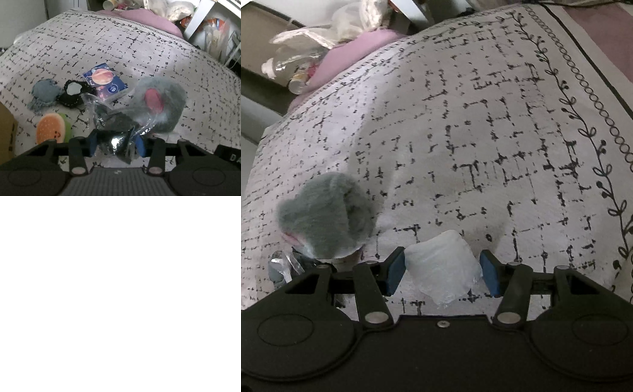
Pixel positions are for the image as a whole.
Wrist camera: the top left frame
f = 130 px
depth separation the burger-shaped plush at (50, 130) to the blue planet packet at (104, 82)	65 mm
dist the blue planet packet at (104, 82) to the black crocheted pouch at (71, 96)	59 mm
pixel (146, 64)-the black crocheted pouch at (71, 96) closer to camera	The black crocheted pouch at (71, 96)
